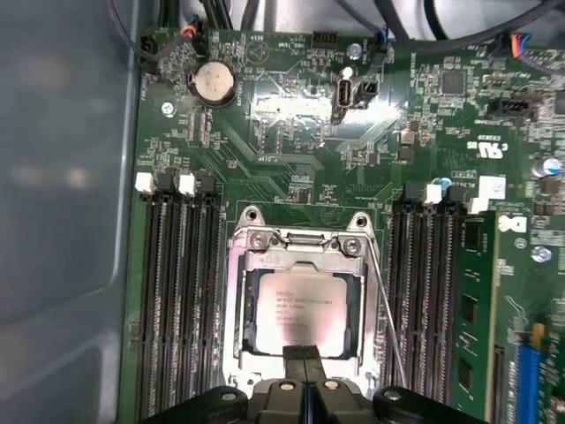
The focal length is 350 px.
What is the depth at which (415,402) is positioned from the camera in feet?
0.320

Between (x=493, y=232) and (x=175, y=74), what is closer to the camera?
(x=493, y=232)

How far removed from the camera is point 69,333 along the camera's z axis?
13.9 centimetres

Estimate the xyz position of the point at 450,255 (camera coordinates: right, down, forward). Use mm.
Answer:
(84, 20, 173)

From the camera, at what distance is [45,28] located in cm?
11.7

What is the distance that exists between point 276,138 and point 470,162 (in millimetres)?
100

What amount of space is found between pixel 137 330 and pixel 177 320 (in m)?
0.021

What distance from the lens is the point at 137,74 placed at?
179 mm

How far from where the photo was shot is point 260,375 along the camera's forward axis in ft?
0.558

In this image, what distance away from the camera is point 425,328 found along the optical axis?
0.174 meters

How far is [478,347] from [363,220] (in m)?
0.076

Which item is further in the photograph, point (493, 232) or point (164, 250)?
point (164, 250)

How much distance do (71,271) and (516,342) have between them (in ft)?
0.693

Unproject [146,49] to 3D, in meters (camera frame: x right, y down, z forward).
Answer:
(-0.067, -0.083, 0.175)

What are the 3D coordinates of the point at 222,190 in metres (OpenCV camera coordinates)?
(-0.030, -0.013, 0.180)

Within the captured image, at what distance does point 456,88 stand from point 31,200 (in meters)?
0.195

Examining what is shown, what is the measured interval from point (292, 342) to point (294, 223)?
59mm

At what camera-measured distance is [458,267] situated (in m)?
0.171

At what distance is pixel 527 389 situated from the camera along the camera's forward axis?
168 millimetres

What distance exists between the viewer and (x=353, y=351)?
6.87 inches
